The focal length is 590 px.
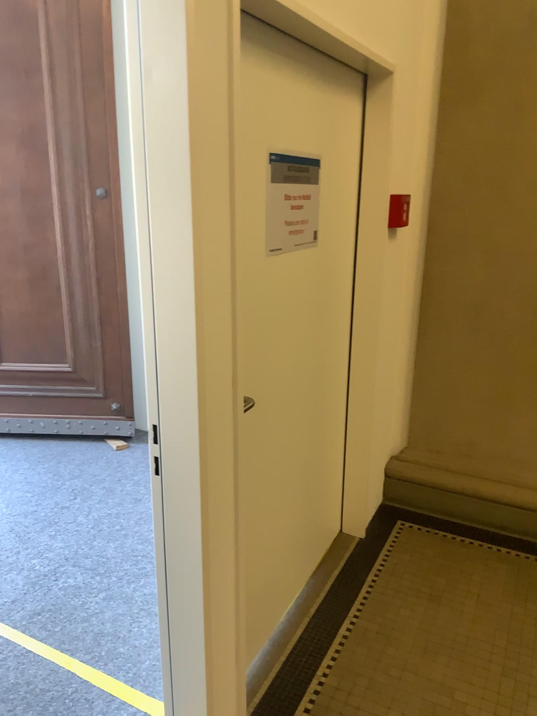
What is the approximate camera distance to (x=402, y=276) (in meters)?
2.88

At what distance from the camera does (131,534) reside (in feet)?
9.04

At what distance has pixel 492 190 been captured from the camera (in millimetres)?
2605

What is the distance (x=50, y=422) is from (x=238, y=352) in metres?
2.60

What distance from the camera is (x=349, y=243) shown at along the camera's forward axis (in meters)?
2.37

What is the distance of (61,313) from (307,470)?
1.92m

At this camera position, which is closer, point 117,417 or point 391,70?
point 391,70

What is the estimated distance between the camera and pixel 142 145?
1.19 m

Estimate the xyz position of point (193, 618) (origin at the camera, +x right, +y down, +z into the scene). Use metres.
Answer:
(-0.18, 0.66, 1.46)

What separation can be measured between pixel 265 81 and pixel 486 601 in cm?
207

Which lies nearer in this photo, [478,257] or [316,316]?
[316,316]

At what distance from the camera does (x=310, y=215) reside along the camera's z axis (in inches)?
79.1

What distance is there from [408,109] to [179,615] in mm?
2184

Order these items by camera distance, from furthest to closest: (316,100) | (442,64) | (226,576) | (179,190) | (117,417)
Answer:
(117,417) → (442,64) → (316,100) → (226,576) → (179,190)

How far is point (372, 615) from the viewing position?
228 cm

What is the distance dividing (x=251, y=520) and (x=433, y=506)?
1.42 m

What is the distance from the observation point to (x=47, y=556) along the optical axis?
259cm

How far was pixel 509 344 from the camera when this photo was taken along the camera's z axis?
2721 millimetres

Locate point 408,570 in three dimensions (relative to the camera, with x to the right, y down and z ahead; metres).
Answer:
(0.60, 0.95, 2.55)

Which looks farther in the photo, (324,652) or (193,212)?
(324,652)

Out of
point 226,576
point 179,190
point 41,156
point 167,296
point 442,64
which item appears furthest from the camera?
point 41,156

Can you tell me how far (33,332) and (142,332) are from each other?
8.26ft

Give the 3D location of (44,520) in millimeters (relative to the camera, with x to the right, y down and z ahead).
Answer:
(-1074, 820, 2865)
